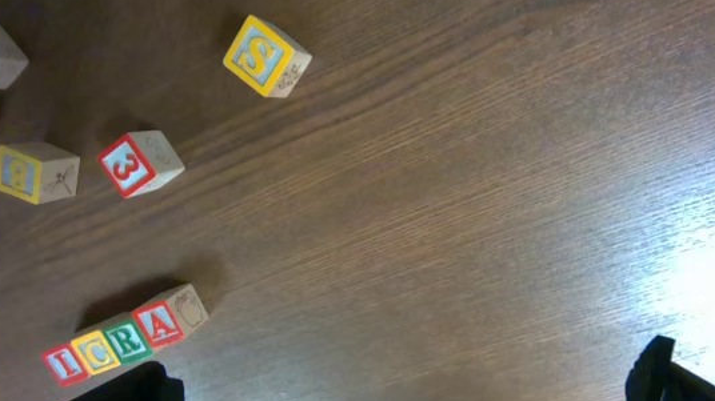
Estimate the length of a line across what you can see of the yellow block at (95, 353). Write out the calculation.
Physical size ≈ 3.0 cm
Edge pixels: (85, 334), (105, 371)
Apparent size = √((105 − 85)² + (371 − 334)²) = 42 px
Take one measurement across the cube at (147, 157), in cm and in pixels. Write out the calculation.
Physical size ≈ 4.1 cm
Edge pixels: (112, 182), (168, 143)
Apparent size = √((168 − 112)² + (182 − 143)²) = 68 px
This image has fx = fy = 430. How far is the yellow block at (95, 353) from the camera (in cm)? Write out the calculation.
Distance = focal length × physical size / apparent size = 430 × 3.0 / 42 = 30.7 cm
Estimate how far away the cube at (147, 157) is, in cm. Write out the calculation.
Distance = focal length × physical size / apparent size = 430 × 4.1 / 68 = 25.9 cm
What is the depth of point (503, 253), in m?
0.270
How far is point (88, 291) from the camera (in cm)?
32.7
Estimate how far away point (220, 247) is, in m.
0.299
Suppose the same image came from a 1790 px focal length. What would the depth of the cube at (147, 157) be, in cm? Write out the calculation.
Distance = focal length × physical size / apparent size = 1790 × 4.1 / 68 = 107.9 cm
